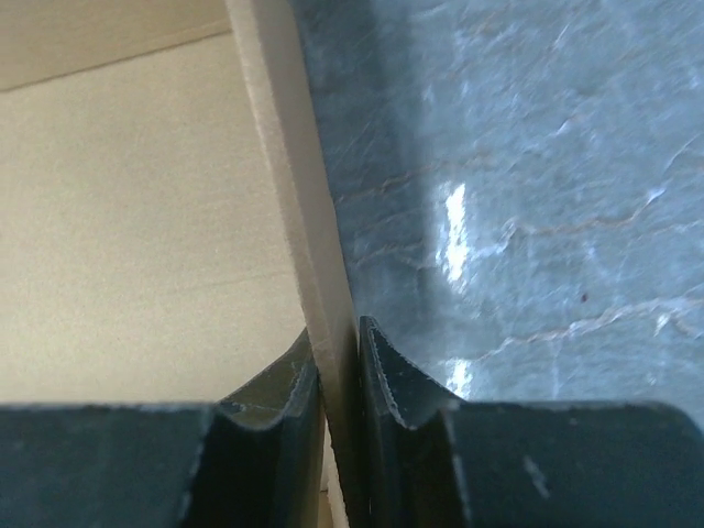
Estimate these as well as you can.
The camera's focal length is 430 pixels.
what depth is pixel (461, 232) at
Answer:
0.151m
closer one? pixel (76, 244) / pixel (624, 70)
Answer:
Pixel (624, 70)
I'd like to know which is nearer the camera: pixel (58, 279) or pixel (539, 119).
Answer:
Pixel (539, 119)
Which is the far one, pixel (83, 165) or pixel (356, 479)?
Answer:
Pixel (83, 165)
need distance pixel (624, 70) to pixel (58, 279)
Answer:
0.215m
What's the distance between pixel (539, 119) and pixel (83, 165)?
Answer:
0.162m
